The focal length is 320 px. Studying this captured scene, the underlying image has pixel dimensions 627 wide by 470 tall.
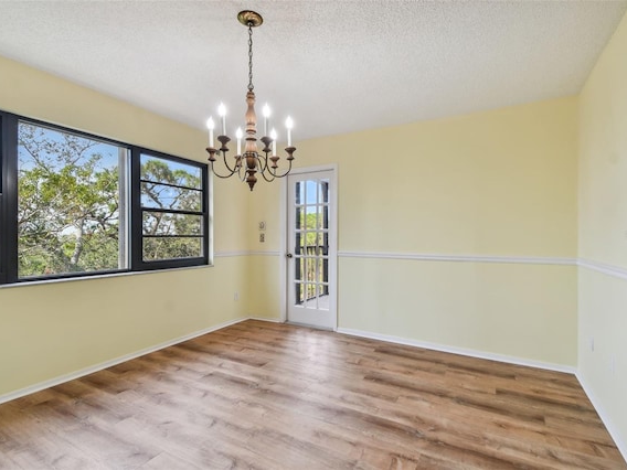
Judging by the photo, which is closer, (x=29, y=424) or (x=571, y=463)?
(x=571, y=463)

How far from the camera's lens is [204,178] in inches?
157

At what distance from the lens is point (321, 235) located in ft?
13.6

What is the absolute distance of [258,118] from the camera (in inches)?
133

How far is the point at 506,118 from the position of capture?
3108 millimetres

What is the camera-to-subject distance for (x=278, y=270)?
14.5 feet

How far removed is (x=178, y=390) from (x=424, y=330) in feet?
8.13

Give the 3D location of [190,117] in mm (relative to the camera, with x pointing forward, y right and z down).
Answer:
(3418, -1324, -1262)

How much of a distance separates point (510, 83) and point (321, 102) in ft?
5.20

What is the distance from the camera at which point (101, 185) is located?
2.98m

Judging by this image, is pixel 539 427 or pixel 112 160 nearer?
pixel 539 427

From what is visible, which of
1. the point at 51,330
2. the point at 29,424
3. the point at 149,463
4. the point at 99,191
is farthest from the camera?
the point at 99,191

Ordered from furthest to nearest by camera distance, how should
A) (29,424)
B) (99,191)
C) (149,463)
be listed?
(99,191), (29,424), (149,463)

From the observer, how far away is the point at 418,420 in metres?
2.08

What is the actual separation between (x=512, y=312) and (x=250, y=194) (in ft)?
11.4

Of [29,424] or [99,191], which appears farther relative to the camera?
[99,191]

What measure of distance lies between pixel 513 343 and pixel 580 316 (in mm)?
594

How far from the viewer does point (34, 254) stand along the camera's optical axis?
2524 millimetres

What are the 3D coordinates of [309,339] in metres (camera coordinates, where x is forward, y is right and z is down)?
(3.69, -0.05, 1.21)

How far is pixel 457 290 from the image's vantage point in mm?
3318

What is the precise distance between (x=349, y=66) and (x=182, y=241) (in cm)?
261

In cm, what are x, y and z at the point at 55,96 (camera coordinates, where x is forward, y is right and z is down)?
(256, -208, -112)

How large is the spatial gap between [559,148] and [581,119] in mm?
265
